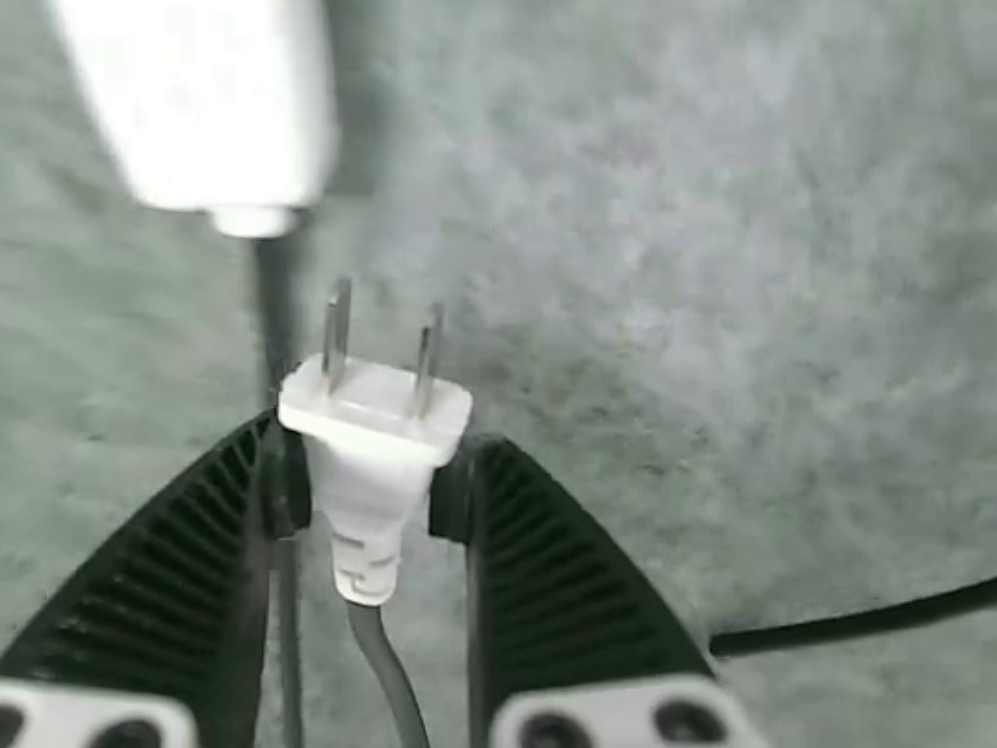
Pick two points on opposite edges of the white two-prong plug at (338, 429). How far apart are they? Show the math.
Real span ≈ 2.4 cm
Edge pixels: (279, 403), (433, 471)
Span in the image = √((433 − 279)² + (471 − 403)²) = 168 px
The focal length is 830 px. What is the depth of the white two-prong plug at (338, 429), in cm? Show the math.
Distance = focal length × real span / span in the image = 830 × 2.4 / 168 = 11.9 cm
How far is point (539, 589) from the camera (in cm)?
9.3
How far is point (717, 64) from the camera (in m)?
0.119
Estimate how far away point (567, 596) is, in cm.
9.2
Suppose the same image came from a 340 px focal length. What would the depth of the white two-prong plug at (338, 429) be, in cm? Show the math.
Distance = focal length × real span / span in the image = 340 × 2.4 / 168 = 4.9 cm
